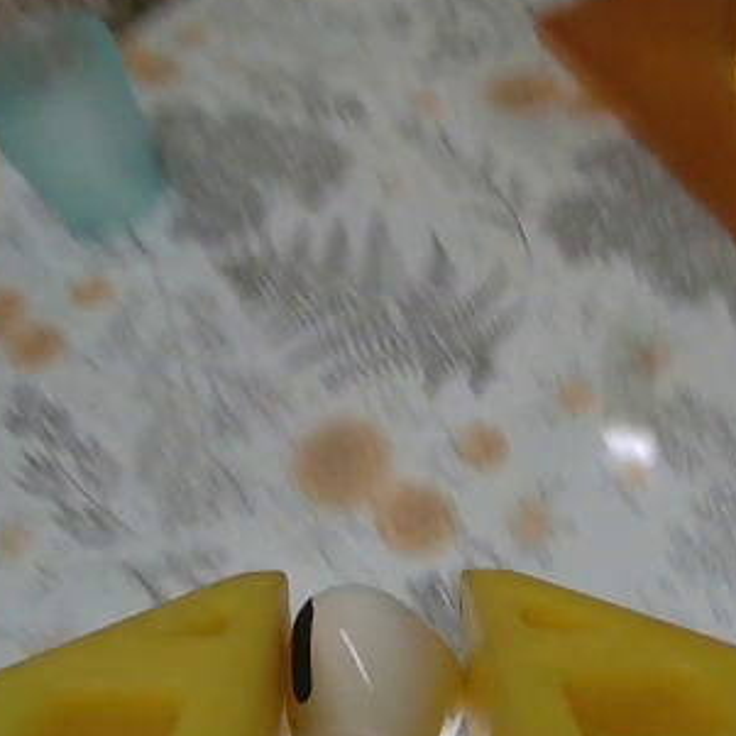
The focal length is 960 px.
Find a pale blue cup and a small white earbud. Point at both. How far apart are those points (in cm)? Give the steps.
Pale blue cup: at (50, 91), depth ≈ 45.2 cm
Small white earbud: at (375, 678), depth ≈ 7.9 cm
Difference in the image plane ≈ 18.8 cm
Depth difference = 45.2 − 7.9 = 37.3 cm
Distance = √(difference in the image plane² + depth difference²) = √(18.8² + 37.3²) = 41.8 cm
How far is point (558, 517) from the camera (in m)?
0.352
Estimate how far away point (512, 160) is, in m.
0.488
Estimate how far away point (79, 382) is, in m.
0.447
